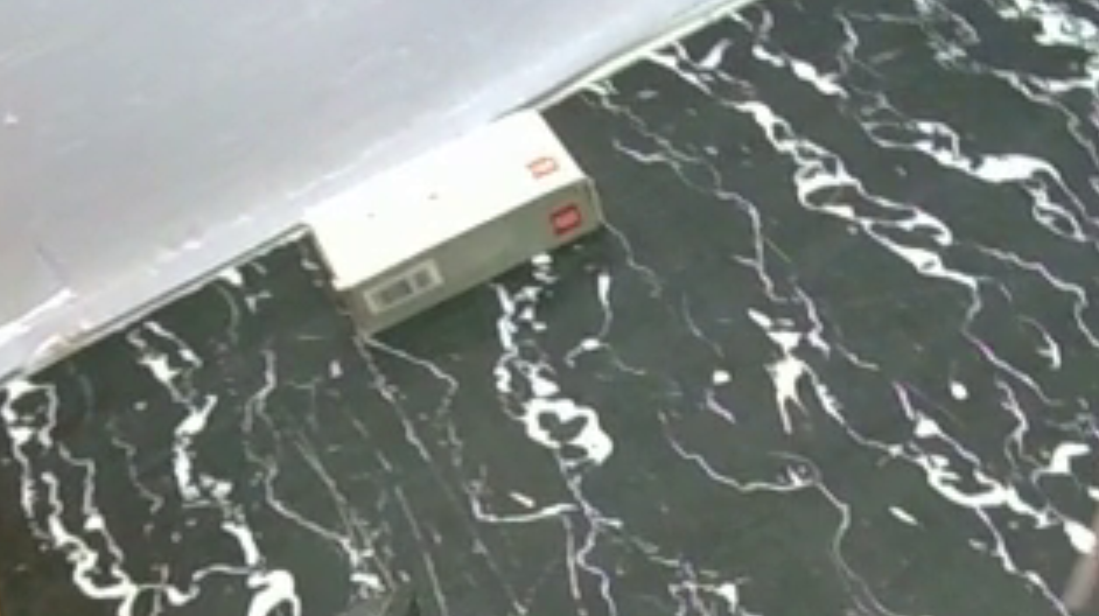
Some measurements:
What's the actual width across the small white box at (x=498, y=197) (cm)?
6.1cm.
